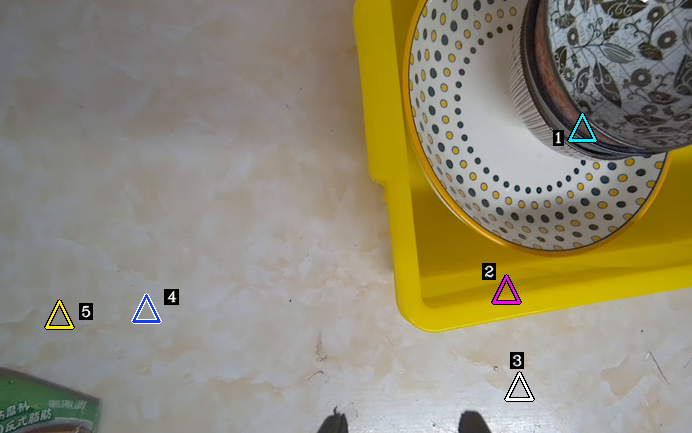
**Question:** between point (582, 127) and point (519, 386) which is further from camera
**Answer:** point (519, 386)

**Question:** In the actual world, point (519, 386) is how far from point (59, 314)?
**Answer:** 34.6cm

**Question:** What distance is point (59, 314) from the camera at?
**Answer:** 27.5cm

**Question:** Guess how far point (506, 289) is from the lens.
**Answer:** 19.1cm

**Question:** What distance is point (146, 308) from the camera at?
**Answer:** 27.5cm

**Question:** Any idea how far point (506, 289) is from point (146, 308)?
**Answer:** 24.8cm

